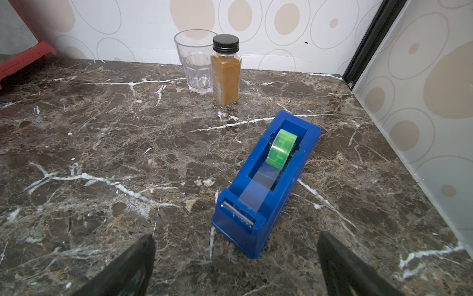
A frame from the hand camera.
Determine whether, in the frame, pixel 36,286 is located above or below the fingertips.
below
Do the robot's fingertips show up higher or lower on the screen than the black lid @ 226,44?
lower
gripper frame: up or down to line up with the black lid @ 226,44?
up
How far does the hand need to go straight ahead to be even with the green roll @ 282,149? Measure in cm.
9.2 centimeters
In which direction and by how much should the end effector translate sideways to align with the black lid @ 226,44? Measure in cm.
left: 1.6 centimeters
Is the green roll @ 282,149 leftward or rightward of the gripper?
right
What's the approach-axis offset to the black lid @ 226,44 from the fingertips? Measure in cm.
22.8 centimeters
